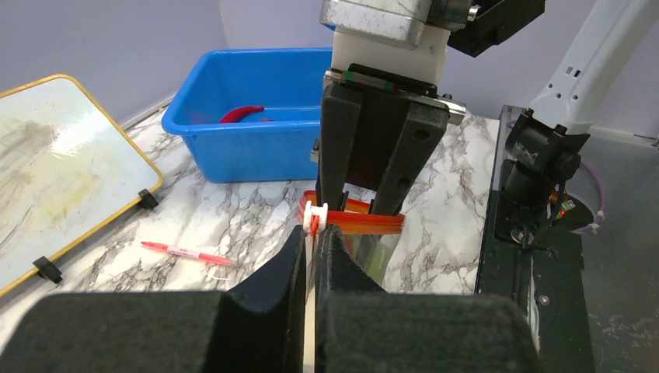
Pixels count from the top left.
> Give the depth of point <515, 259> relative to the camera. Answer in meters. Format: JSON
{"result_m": 0.449}
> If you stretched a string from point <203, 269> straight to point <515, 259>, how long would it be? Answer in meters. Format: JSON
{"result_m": 0.416}
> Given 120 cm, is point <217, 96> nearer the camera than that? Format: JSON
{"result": true}
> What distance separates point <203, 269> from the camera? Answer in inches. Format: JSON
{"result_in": 17.3}
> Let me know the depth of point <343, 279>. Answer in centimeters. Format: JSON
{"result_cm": 8.6}
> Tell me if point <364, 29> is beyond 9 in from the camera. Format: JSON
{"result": false}
